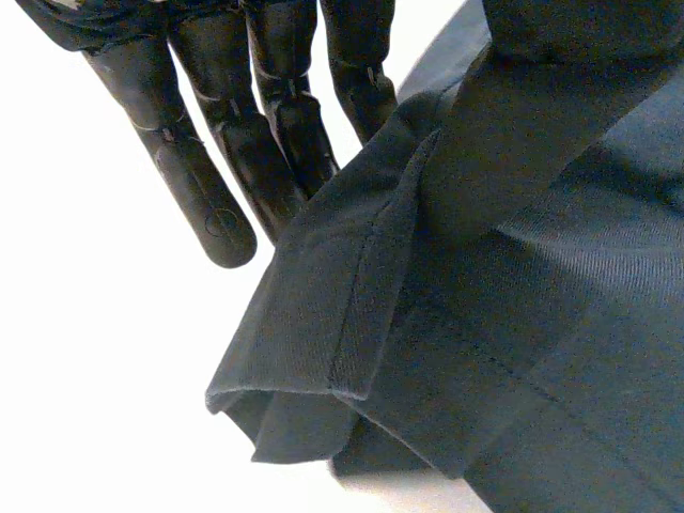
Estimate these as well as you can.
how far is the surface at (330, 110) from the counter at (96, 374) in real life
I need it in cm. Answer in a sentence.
The direct distance between the counter at (96, 374) and the surface at (330, 110) works out to 52.3 cm.
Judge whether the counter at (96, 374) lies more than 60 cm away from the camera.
no
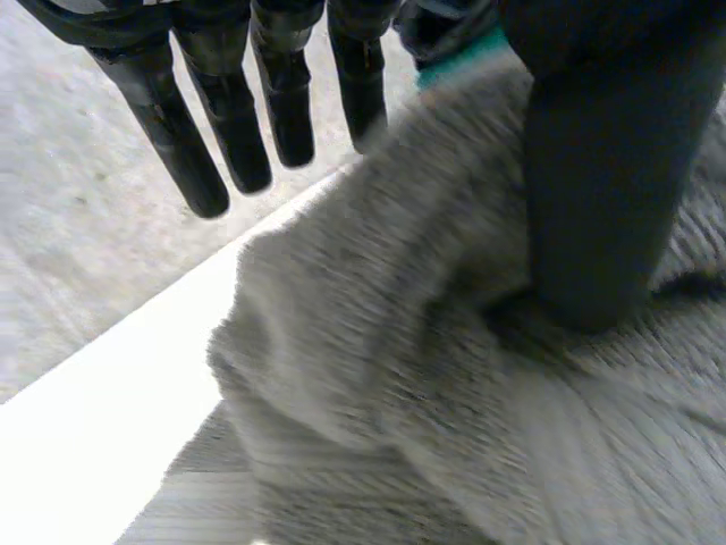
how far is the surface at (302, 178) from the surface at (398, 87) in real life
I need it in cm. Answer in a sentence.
The direct distance between the surface at (398, 87) and the surface at (302, 178) works out to 35.6 cm.
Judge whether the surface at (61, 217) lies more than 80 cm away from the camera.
no
